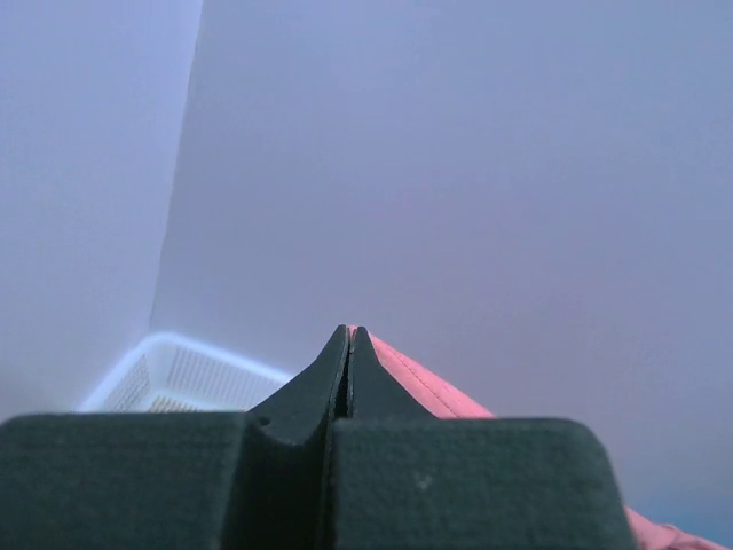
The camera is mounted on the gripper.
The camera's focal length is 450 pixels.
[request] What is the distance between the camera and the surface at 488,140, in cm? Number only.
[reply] 56.8
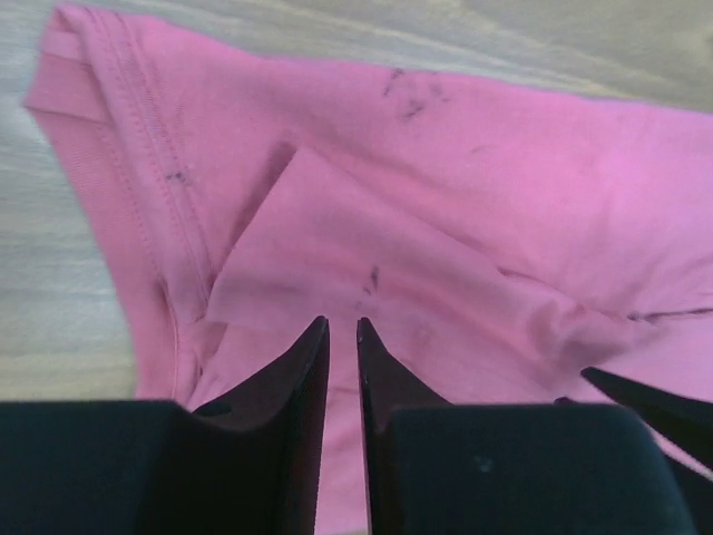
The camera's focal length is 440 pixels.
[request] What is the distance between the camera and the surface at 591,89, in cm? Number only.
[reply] 20.8
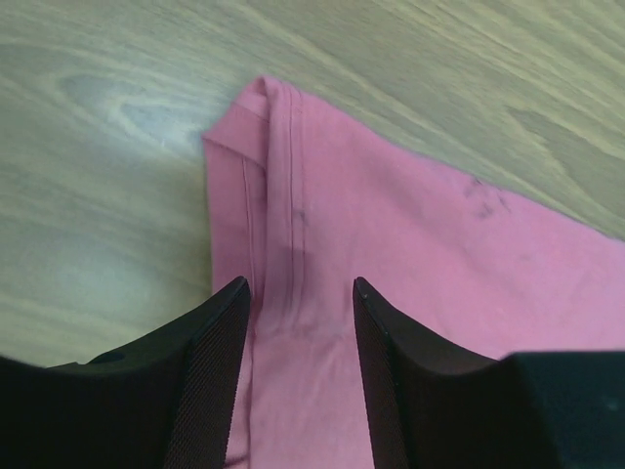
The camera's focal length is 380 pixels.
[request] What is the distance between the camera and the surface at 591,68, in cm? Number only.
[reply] 20.2
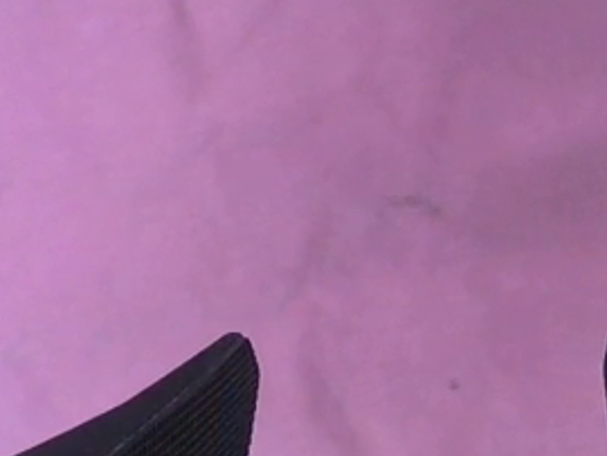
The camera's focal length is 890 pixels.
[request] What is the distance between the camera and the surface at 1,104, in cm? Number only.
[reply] 25.8
